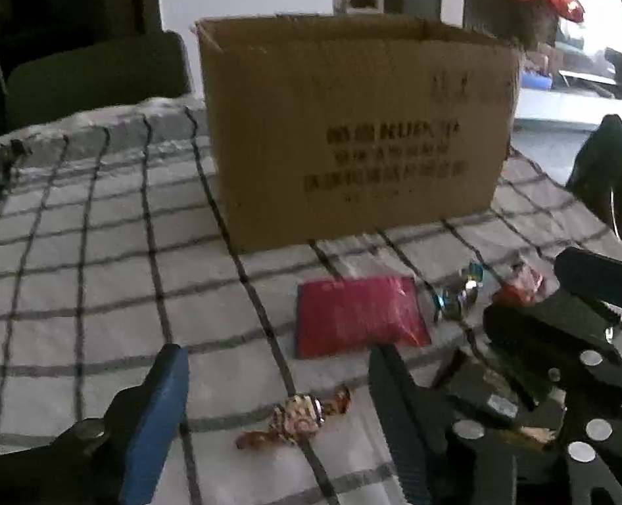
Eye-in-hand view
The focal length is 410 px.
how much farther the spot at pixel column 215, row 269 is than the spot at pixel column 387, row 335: 5.9 centimetres
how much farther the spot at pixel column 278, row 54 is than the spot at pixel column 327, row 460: 2.8 centimetres
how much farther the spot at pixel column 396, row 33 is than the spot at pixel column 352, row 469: 17.7 centimetres
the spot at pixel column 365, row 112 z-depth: 24.5 centimetres
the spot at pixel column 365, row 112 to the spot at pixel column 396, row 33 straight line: 17.3 centimetres
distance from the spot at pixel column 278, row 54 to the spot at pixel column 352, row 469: 22.1 centimetres
